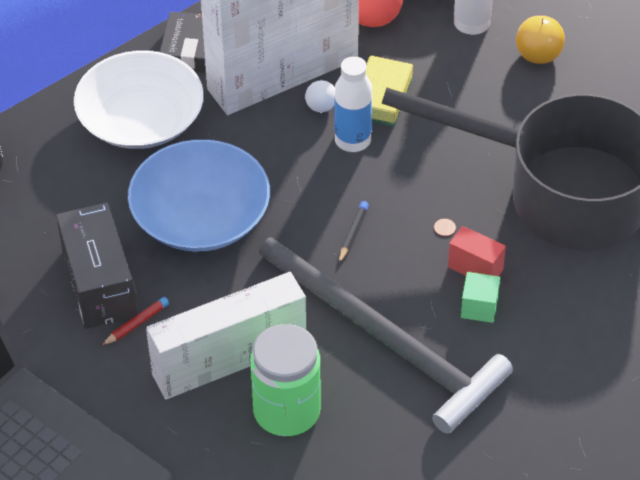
Prompt: I want to know how far the box at (96, 265) is from the camera.
Response: Somewhere near 7.3ft.

Prompt: Give me the depth of the ball at (320, 96).
Response: It's about 8.1ft away.

Prompt: camera to the bowl at (138, 99) distance pls
Response: 8.2ft, roughly.

Prompt: Is the hammer at (397, 339) less than 4ft out from the lens?
Response: no

Prompt: does the surface at (509, 323) exceed 16ft in distance from the camera
Response: no

Prompt: From where this photo was taken, how far away is the surface at (431, 77)?
Response: The surface at (431, 77) sits about 8.3ft away.

